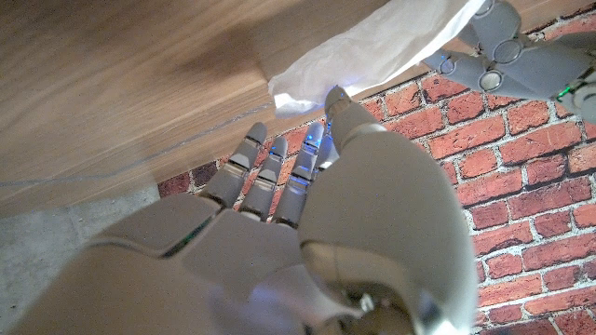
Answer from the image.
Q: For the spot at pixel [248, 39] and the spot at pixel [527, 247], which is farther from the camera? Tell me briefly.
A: Probably the spot at pixel [527, 247].
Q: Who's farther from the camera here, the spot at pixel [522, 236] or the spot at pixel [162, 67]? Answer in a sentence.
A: It's the spot at pixel [522, 236].
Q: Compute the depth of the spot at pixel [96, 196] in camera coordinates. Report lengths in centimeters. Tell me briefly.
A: Close to 49.6 cm.
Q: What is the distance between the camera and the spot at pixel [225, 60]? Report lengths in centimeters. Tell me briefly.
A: 18.2 cm, roughly.
